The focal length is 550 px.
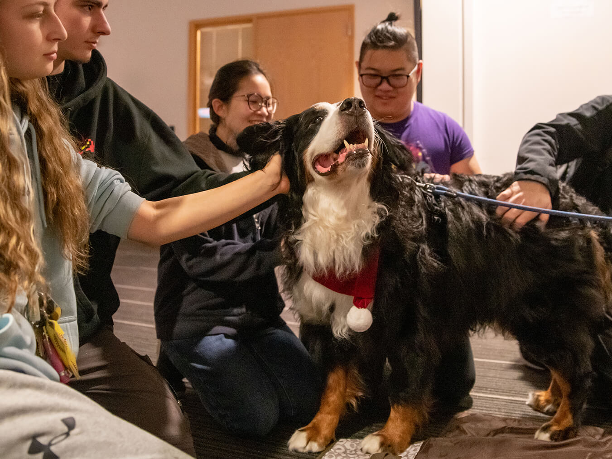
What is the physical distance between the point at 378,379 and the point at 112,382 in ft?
3.10

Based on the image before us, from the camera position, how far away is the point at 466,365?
2006 mm

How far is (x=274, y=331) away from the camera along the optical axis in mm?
2004

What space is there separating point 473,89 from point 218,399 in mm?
2994

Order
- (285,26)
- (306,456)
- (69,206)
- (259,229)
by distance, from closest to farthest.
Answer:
(69,206) < (306,456) < (259,229) < (285,26)

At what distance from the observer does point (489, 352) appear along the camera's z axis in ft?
8.77

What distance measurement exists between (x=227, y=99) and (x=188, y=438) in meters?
1.23

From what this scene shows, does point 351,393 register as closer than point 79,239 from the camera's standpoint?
No

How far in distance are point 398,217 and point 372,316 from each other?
291mm

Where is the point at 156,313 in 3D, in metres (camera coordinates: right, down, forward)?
(-0.52, 0.29, 1.93)

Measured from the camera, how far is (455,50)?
387cm

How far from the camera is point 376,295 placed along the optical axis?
5.20 feet

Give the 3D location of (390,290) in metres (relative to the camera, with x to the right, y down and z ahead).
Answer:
(0.24, 0.17, 1.57)

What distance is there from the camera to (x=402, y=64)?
82.3 inches

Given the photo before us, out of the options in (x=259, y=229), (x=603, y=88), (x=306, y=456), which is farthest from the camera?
(x=603, y=88)

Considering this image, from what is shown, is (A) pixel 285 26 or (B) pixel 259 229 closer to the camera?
(B) pixel 259 229

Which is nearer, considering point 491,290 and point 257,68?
point 491,290

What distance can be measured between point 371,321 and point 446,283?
0.29 m

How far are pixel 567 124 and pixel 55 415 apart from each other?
1831 millimetres

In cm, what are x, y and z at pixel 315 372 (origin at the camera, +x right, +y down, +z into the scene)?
(3, 50, 195)

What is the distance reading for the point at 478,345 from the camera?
2806 millimetres

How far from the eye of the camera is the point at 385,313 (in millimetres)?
1584

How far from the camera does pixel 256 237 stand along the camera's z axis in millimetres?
1993
